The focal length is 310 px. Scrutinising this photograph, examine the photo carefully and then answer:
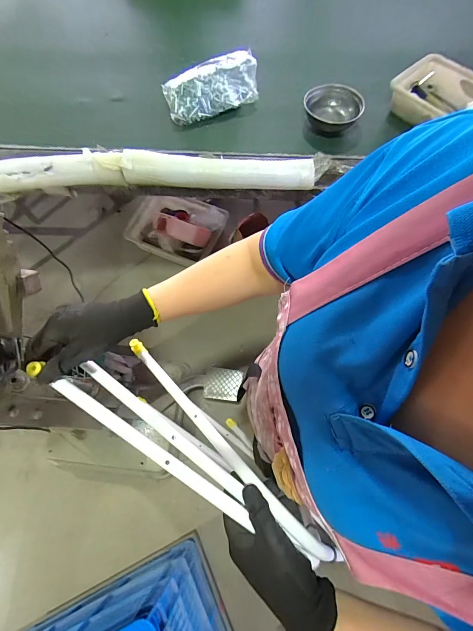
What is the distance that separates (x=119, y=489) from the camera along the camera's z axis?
1.31 meters

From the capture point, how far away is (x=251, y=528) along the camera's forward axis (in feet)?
1.11

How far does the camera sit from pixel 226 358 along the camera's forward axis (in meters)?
1.54

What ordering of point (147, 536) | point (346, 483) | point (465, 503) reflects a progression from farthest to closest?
point (147, 536) → point (346, 483) → point (465, 503)

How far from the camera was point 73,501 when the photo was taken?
4.253 ft

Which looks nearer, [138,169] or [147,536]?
[138,169]

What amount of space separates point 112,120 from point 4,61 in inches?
14.37

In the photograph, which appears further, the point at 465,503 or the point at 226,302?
the point at 226,302

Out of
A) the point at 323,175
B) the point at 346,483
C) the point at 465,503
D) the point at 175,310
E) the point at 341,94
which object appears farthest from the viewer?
the point at 341,94

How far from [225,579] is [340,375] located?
1480mm

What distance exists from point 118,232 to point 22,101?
0.89 m

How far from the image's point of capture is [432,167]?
21.0 centimetres

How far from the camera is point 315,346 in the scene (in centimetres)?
24.4

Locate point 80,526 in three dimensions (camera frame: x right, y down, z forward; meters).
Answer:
(-0.641, 0.865, 1.277)

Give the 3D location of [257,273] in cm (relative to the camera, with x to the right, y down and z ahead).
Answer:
(2.8, -5.4, 40.4)

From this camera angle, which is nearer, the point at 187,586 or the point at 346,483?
the point at 346,483

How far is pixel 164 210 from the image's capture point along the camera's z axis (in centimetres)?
190.0

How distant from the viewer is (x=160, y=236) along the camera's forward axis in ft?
5.40

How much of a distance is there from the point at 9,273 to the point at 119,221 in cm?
187.6

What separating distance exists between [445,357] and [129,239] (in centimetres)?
175.7

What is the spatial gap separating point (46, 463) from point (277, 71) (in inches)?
68.23

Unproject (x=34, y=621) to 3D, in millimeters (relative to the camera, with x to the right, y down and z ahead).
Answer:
(-728, 1104, 1123)

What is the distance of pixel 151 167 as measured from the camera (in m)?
0.81
